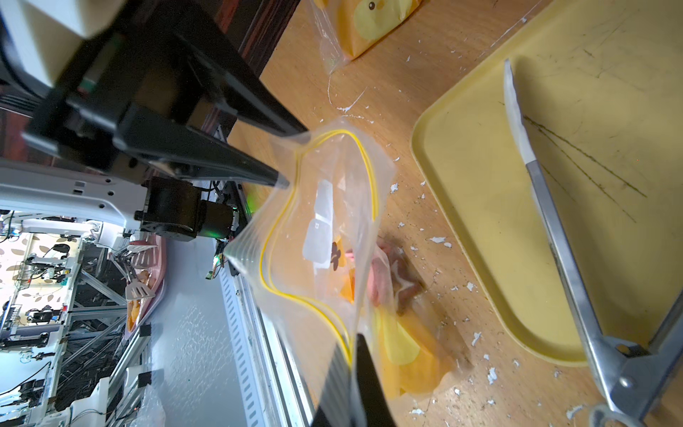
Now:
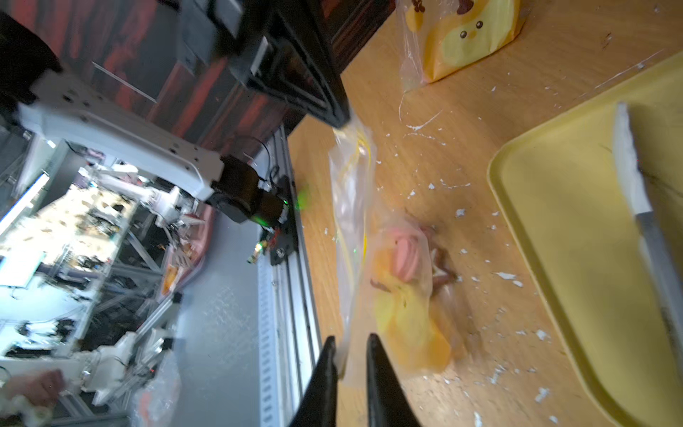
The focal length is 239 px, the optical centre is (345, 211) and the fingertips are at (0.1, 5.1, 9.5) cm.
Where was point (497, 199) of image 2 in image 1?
[420, 169]
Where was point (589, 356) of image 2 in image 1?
[505, 295]
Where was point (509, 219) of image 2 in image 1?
[431, 186]
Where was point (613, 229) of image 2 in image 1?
[512, 178]
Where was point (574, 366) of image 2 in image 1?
[493, 307]
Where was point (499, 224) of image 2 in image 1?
[427, 192]
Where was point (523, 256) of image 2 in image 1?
[446, 218]
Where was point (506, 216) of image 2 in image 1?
[429, 183]
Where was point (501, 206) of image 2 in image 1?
[424, 175]
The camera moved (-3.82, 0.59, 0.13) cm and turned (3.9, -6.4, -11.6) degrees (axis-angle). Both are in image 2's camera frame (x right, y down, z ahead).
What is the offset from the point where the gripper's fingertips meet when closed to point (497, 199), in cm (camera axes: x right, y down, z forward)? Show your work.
Same point in image 1: (420, 169)
Lens distortion: small
Without the rotation = (420, 169) rotated by (-3.9, 6.4, 11.6) degrees = (455, 203)
Disparity in x = 455 - 497 = -42 px
Pixels from centre = 455 - 345 = 110 px
Depth = (focal length × move right - pixels from centre × move ahead) / disparity = (239 × (-3.82) - 110 × 0.13) / (-42) = (-912.98 - 14.3) / (-42) = -927.28 / (-42) = 22.1 cm
Right of the camera = (x - centre x) × depth / focal length = (497 - 345) × 22.1 / 239 = 14.1 cm
Down from the camera = (y - centre y) × depth / focal length = (199 - 211) × 22.1 / 239 = -1.1 cm
Offset = (right, down, depth) - fingertips = (14.1, -1.1, 22.1) - (0.1, 5.1, 9.5) = (14.0, -6.2, 12.6) cm
Would closing now pinch that exact spot? no
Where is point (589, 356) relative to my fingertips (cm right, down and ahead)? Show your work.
Same point in image 1: (505, 295)
Lens distortion: small
Without the rotation = (505, 295) rotated by (-3.9, 6.4, 11.6) degrees = (528, 359)
Disparity in x = 528 - 589 = -61 px
Pixels from centre = 528 - 345 = 183 px
Depth = (focal length × move right - pixels from centre × move ahead) / disparity = (239 × (-3.82) - 183 × 0.13) / (-61) = (-912.98 - 23.79) / (-61) = -936.77 / (-61) = 15.4 cm
Right of the camera ≈ 15.8 cm
Down from the camera ≈ 8.7 cm
Offset = (right, down, depth) - fingertips = (15.8, 8.7, 15.4) - (0.1, 5.1, 9.5) = (15.7, 3.6, 5.9) cm
Would closing now pinch that exact spot? no
